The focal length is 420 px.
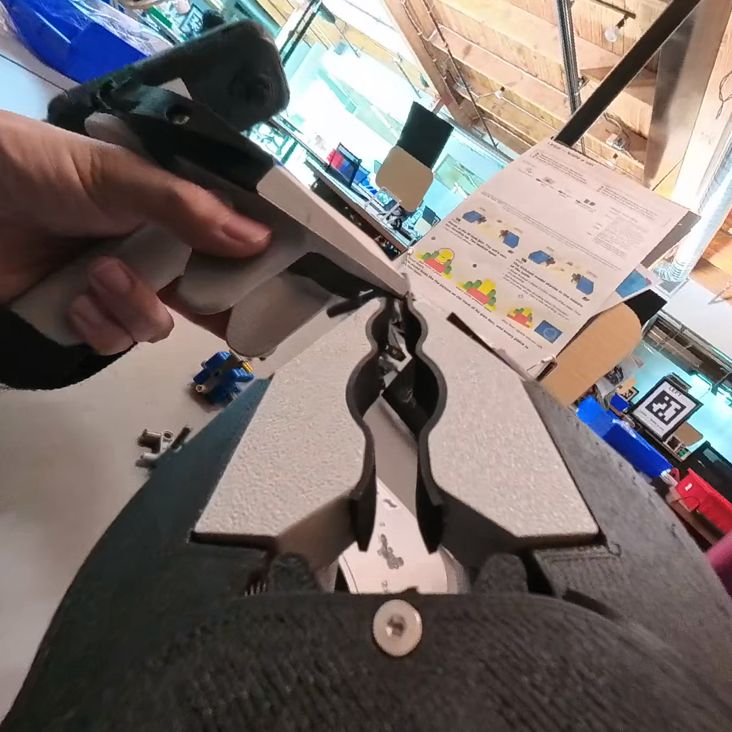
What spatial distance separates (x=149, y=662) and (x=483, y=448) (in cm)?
5.6

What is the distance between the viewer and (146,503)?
2.86 inches

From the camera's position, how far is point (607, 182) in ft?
2.186

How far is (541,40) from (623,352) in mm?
5387

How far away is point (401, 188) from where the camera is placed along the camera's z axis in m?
2.174

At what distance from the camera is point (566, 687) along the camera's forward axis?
0.046 meters

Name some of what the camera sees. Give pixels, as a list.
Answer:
- black beam (407, 401)

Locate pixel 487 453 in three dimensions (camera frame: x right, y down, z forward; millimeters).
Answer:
(23, 16, 76)

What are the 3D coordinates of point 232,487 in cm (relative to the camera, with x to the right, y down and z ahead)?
(-2.2, 2.0, 7.4)

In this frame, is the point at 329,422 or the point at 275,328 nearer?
the point at 329,422

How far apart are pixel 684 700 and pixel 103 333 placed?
18.9 centimetres

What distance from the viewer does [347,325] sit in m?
0.115

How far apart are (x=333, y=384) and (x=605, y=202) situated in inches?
29.01

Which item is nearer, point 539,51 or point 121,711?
point 121,711

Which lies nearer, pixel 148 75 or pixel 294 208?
pixel 294 208

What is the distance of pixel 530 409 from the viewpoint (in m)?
0.085

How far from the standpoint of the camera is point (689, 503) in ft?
4.868

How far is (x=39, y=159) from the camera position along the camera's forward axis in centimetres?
14.6
